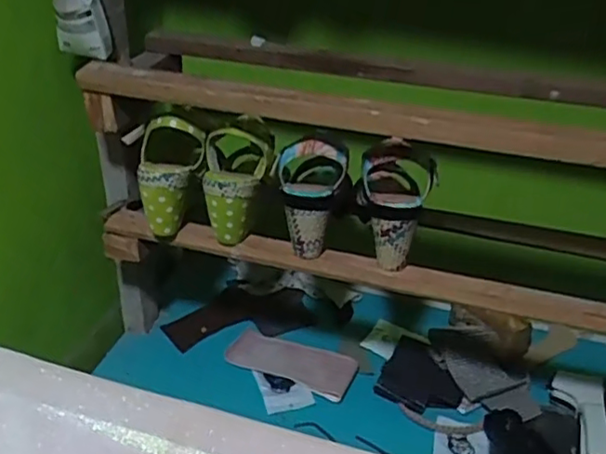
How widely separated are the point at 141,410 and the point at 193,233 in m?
0.22

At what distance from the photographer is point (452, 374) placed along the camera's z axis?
88.7 centimetres

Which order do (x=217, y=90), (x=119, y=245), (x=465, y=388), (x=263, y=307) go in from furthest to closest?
(x=263, y=307) → (x=465, y=388) → (x=119, y=245) → (x=217, y=90)

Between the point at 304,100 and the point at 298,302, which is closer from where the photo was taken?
the point at 304,100

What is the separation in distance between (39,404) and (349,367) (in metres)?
0.43

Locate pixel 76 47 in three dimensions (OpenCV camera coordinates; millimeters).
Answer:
(-249, -197, 689)

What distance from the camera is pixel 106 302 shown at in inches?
36.42

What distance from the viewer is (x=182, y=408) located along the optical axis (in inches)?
26.16

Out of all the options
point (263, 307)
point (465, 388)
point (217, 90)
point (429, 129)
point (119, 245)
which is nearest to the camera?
point (429, 129)

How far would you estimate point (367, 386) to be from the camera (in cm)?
88.5

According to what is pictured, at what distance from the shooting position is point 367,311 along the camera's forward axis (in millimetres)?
1024

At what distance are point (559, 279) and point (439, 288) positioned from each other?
1.121 ft

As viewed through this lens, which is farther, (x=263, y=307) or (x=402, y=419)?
(x=263, y=307)

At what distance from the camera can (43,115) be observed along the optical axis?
0.80 m

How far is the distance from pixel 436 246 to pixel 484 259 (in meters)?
0.08

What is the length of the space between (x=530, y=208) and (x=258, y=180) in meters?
0.38

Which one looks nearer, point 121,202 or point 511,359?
point 121,202

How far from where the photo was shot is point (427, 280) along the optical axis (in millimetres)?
698

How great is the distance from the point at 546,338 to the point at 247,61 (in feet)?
1.95

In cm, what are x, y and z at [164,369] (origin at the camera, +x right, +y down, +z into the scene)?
(-20.2, 20.7, 91.0)

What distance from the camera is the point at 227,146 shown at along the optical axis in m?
0.84

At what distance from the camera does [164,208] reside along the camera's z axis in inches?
28.50

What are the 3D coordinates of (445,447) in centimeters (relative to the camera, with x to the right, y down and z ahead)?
(18.5, 28.6, 81.4)
